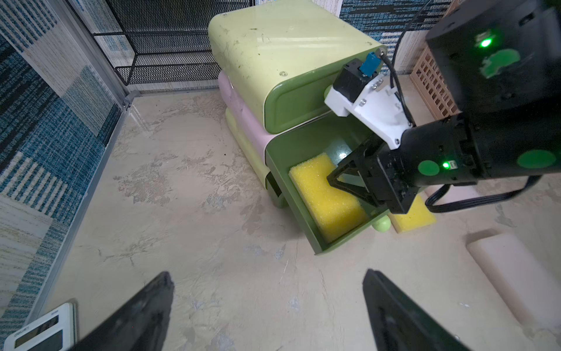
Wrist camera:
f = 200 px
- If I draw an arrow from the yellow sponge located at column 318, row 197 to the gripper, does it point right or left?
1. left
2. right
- 1
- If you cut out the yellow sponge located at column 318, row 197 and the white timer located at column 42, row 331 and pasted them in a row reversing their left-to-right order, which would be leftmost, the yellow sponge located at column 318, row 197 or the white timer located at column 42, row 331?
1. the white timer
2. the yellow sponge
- 2
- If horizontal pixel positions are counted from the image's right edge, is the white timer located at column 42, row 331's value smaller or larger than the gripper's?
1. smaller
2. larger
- 2
